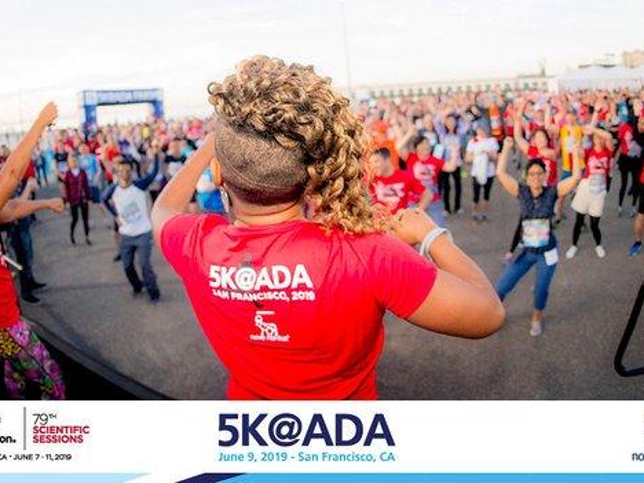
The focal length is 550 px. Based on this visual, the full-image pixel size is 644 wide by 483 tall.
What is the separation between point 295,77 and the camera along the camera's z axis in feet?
3.71

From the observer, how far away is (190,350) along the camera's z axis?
15.4ft

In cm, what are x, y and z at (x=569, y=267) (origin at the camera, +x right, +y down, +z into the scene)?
(278, 29, 632)

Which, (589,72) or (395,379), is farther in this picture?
(589,72)

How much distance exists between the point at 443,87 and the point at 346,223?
114 feet

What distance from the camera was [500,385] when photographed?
12.4 feet

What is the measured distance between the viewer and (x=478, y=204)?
918cm

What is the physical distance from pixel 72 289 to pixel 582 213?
6.28m

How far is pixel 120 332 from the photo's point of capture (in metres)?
5.19

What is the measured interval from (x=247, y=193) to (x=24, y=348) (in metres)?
2.32

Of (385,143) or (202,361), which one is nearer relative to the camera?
(202,361)

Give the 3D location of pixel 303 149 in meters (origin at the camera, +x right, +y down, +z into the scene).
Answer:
(-0.04, -0.19, 1.12)

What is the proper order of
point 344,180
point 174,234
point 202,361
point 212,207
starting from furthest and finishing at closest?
point 212,207 > point 202,361 > point 174,234 > point 344,180

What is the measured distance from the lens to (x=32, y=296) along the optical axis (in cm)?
632

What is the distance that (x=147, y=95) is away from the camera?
23909 mm

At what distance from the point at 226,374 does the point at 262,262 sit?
3.16 metres

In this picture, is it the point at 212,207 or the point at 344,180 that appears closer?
the point at 344,180

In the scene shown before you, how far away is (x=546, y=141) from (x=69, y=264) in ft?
22.0

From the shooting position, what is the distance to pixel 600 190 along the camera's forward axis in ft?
22.0

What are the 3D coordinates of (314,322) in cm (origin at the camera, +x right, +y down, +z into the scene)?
(-2, 18, 122)

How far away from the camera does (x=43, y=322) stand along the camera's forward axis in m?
5.53

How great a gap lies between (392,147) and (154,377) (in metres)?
5.64

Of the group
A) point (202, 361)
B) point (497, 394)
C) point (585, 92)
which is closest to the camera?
point (497, 394)
